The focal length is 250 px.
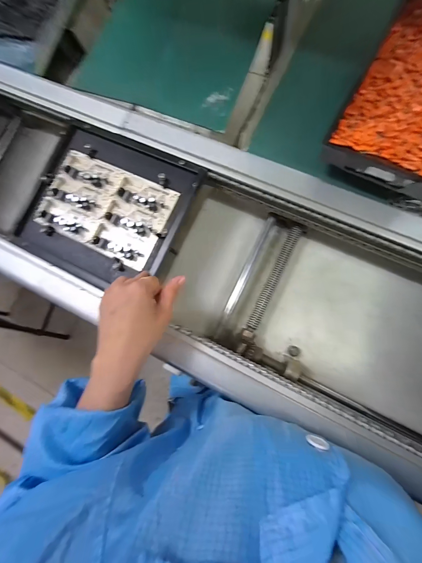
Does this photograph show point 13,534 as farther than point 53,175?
No

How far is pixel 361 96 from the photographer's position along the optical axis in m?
0.301

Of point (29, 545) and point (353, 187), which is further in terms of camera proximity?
point (353, 187)

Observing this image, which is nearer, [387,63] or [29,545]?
[29,545]

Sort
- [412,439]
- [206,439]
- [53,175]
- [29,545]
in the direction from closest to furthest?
[29,545], [206,439], [412,439], [53,175]

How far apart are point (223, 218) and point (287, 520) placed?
0.424 metres

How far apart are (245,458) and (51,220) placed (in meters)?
0.430

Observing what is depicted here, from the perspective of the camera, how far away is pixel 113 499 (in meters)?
0.207

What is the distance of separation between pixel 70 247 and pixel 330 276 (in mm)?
454

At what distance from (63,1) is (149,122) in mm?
290

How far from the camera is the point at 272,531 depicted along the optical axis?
6.32 inches

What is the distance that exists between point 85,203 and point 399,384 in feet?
1.990

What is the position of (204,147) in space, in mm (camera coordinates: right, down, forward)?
(-10, -212, 390)

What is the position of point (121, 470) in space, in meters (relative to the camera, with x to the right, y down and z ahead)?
(-0.083, 0.176, 0.232)

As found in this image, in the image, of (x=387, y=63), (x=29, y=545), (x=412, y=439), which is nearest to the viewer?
(x=29, y=545)

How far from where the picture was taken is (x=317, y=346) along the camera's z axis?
44.6 cm

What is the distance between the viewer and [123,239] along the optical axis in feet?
1.296

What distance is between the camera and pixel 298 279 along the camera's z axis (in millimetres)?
459

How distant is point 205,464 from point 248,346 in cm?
21.2

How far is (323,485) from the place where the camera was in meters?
0.200

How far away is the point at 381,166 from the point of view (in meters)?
0.301

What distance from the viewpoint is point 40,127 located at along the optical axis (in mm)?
546

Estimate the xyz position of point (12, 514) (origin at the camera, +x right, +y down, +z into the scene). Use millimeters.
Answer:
(-149, 174, 186)
